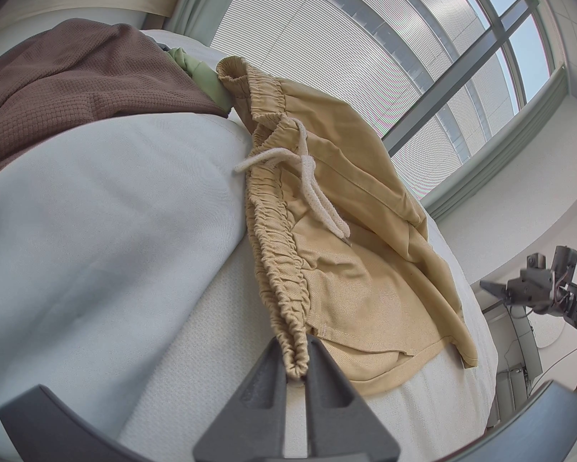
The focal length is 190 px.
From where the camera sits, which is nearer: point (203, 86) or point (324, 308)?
point (324, 308)

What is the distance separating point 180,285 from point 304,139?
0.120 metres

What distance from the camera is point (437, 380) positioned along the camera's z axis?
0.140 m

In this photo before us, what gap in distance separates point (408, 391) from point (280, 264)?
0.553ft

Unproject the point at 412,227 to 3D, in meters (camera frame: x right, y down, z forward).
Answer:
(0.154, -0.006, 0.203)

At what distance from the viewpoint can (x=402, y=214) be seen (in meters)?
0.164

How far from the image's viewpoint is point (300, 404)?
72 millimetres

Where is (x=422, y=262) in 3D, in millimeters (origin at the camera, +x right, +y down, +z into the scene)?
(176, 40, 207)

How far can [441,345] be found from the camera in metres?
0.176

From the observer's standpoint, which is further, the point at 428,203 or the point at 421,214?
the point at 428,203

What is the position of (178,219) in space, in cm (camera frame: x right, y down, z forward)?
(-5.0, -0.6, 7.7)

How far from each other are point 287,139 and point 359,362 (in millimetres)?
152

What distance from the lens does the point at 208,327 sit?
0.254 feet

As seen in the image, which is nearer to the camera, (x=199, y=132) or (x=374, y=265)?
(x=199, y=132)

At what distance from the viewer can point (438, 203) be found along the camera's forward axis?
148.9 cm

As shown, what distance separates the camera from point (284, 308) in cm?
7.3

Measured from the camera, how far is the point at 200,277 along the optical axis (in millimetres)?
82

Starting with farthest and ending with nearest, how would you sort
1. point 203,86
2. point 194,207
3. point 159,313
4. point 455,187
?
point 455,187 > point 203,86 > point 194,207 > point 159,313

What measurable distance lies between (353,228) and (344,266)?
0.059 m

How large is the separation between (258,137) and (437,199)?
1.962 metres

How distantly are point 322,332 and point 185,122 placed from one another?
0.149 m

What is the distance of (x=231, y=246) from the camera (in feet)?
0.342

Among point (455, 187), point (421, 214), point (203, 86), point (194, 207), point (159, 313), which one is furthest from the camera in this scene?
point (455, 187)
